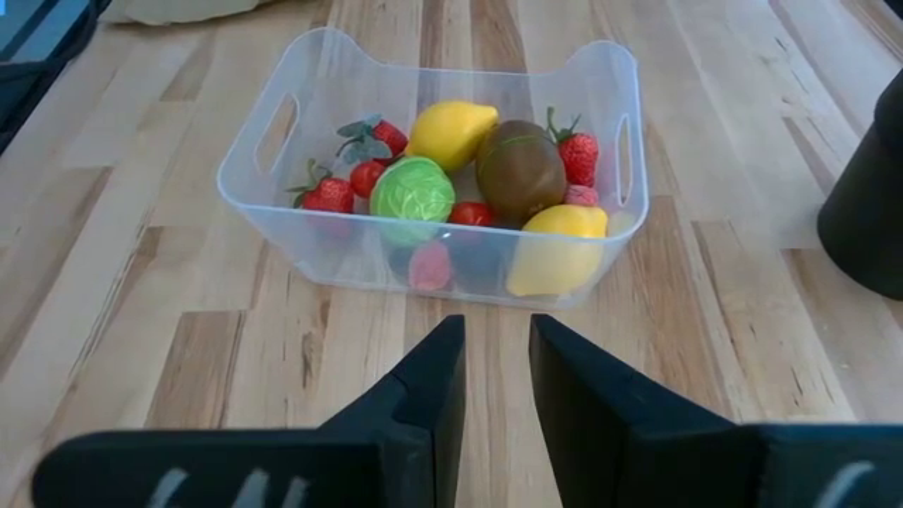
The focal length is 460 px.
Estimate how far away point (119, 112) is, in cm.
36.5
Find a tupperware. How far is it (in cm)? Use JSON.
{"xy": [330, 85], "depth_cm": 31.2}
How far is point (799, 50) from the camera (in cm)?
37.5
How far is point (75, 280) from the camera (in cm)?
28.1
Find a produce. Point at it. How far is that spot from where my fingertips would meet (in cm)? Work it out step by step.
Where the fingertips would meet: at (503, 334), depth ~ 10.9 cm
Produce: at (453, 124), depth ~ 28.3 cm
Forward = object depth - fingertip depth = 28.3 - 10.9 = 17.4 cm
Right of the fingertips ~ -1.4 cm
Down from the fingertips ~ -9.9 cm
Straight-line distance = sqrt(forward**2 + right**2 + down**2) = sqrt(17.4**2 + (-1.4)**2 + (-9.9)**2) = 20.1 cm
